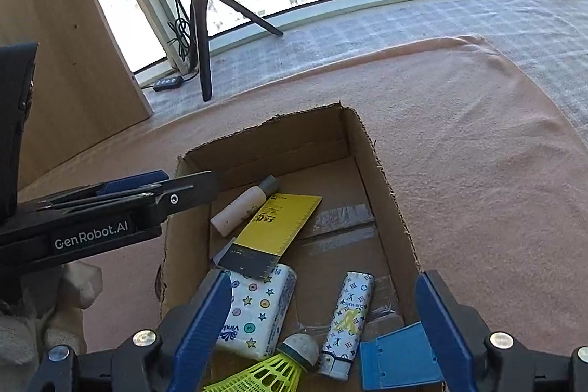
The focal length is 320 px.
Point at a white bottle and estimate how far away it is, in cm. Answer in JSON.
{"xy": [243, 207], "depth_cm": 28.0}
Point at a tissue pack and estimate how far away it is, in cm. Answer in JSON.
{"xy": [258, 309], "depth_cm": 21.3}
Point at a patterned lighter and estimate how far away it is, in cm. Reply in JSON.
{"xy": [349, 324], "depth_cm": 20.8}
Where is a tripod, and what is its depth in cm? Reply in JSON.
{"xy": [201, 38], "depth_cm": 41.3}
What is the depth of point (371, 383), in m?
0.180
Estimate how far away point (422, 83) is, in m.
0.367
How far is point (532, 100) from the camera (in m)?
0.312
